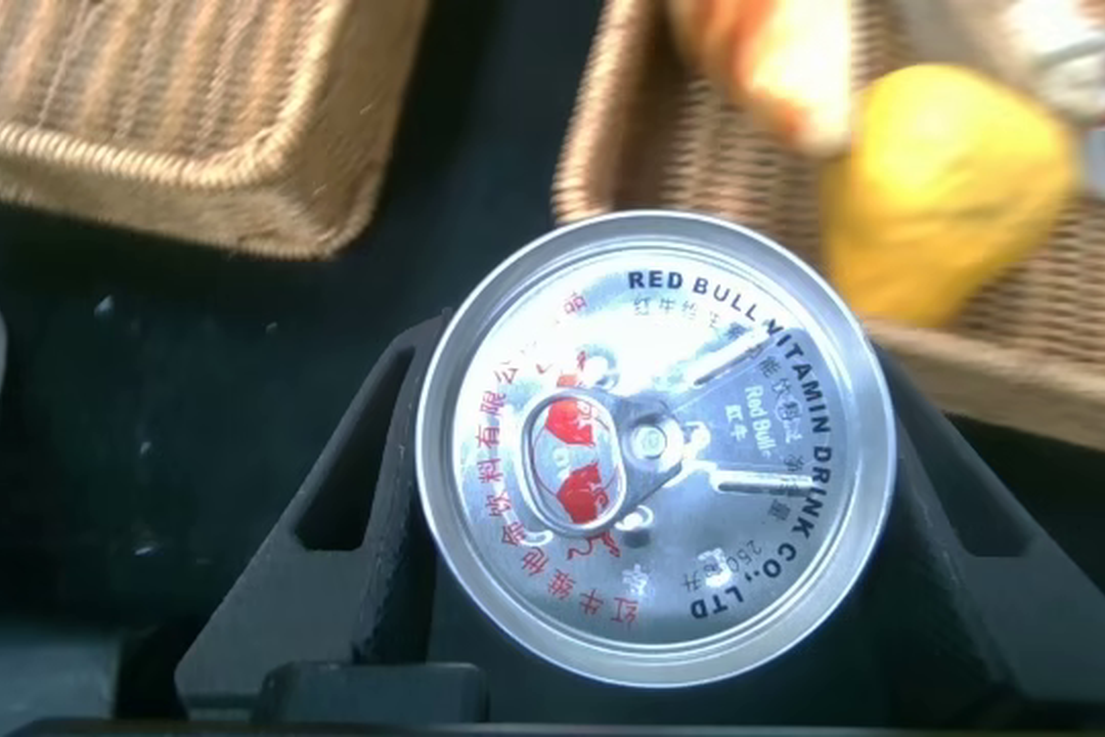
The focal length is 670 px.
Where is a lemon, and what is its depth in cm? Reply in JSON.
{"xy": [950, 189], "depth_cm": 18.2}
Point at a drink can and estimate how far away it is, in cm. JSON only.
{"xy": [655, 475], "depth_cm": 9.1}
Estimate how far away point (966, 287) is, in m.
0.200
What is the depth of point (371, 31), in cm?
21.5
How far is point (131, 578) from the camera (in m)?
0.228
